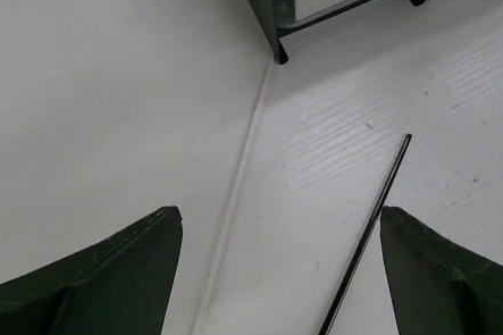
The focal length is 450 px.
After rotating the image a quarter turn to the right, would the thin white rod located at (226, 229) sit above or below the black chopstick located at (349, 275)?
a: below
b: above
Answer: b
Reading this photo left to right like a line of text, which comes first, the black chopstick located at (349, 275) or the thin white rod located at (226, 229)?
a: the thin white rod
b: the black chopstick
Answer: a
